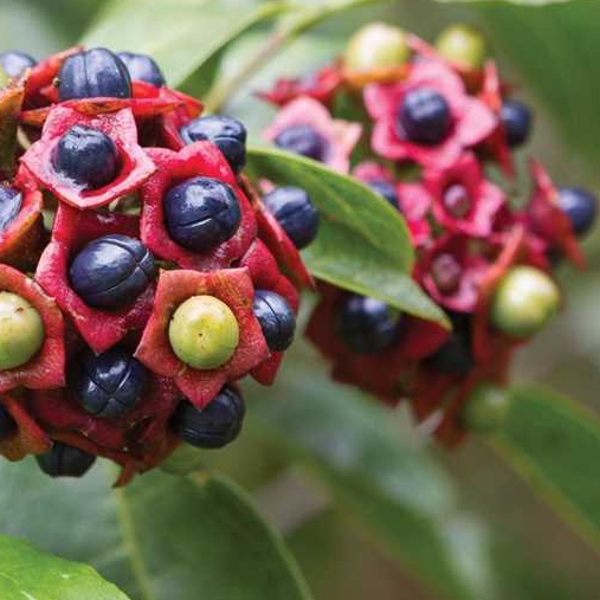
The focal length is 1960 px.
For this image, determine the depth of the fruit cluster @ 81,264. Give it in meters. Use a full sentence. The range from the camera to the fruit cluster @ 81,264 is 0.192 m.
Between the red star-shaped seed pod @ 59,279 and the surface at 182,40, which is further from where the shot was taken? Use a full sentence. Of the surface at 182,40 and the red star-shaped seed pod @ 59,279, the one with the larger depth is the surface at 182,40.
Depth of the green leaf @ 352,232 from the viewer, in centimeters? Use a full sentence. The depth of the green leaf @ 352,232 is 22.0 cm.
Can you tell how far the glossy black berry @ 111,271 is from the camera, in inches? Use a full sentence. The estimated depth of the glossy black berry @ 111,271 from the camera is 7.5 in.
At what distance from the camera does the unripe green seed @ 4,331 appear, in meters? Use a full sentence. The distance from the camera to the unripe green seed @ 4,331 is 0.190 m.
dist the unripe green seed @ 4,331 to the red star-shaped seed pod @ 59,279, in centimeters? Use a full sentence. The red star-shaped seed pod @ 59,279 lies at a distance from the unripe green seed @ 4,331 of about 0.8 cm.
